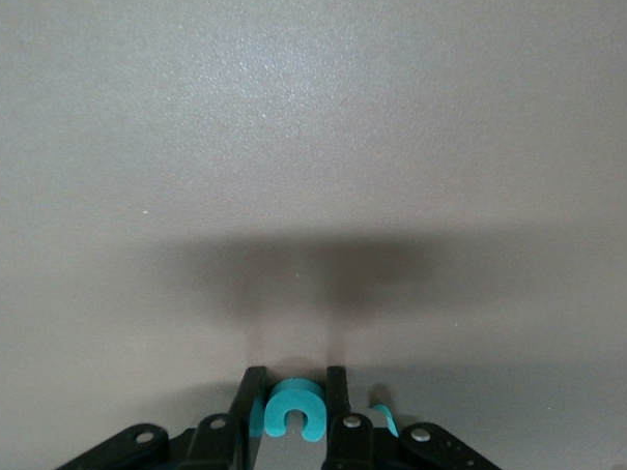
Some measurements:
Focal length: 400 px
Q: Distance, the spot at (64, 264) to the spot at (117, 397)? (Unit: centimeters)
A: Around 5.6 centimeters.
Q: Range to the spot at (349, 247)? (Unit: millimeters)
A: Around 150 millimeters.
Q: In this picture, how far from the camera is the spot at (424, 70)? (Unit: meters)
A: Around 0.140 meters.
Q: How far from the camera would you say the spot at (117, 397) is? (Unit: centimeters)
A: Around 15.8 centimeters.
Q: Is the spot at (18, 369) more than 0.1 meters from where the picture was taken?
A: Yes.
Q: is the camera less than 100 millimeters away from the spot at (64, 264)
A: No.
